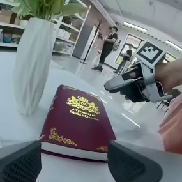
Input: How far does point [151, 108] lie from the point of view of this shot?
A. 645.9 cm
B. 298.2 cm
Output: B
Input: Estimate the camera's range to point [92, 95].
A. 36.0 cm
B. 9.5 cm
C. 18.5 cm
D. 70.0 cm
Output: A
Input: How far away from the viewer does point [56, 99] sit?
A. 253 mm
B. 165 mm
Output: A
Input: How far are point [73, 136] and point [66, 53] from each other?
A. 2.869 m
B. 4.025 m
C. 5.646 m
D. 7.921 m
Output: B
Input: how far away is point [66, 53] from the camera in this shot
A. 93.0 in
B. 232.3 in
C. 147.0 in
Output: C
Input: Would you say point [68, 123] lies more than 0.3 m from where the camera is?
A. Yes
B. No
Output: B
